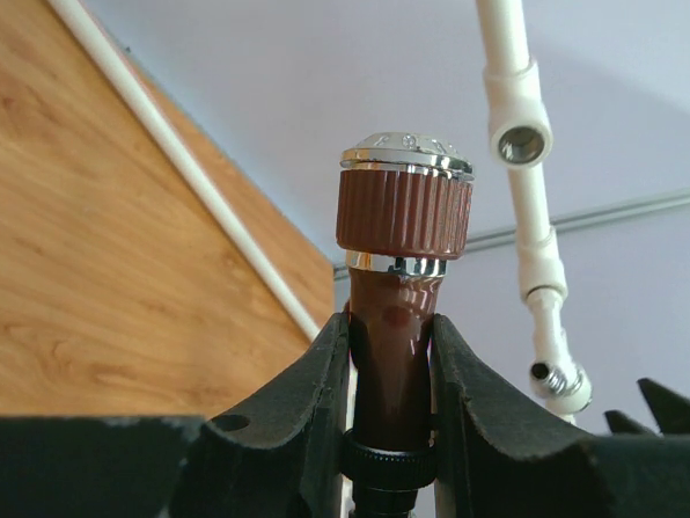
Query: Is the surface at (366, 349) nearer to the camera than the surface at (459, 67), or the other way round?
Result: The surface at (366, 349)
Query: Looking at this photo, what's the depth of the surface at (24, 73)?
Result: 44.7 centimeters
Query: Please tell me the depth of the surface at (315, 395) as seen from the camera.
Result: 8.7 centimeters
